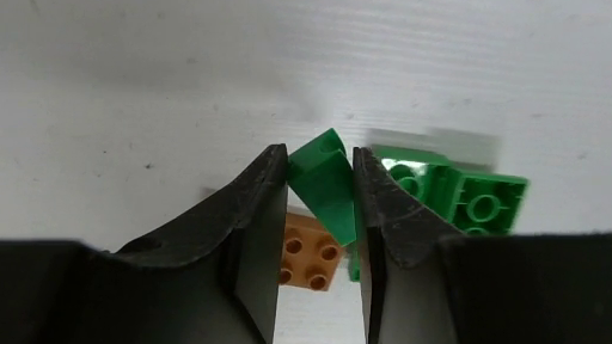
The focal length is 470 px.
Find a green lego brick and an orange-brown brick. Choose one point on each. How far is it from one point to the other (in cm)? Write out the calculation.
Green lego brick: at (491, 197), depth ≈ 19.7 cm
Orange-brown brick: at (313, 253), depth ≈ 20.5 cm
Gap in the image plane ≈ 8.0 cm
Depth gap = 20.5 − 19.7 = 0.8 cm
Straight-line distance = √(gap in the image plane² + depth gap²) = √(8.0² + 0.8²) = 8.0 cm
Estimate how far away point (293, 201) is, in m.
0.202
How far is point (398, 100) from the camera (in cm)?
19.8
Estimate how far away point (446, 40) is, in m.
0.192
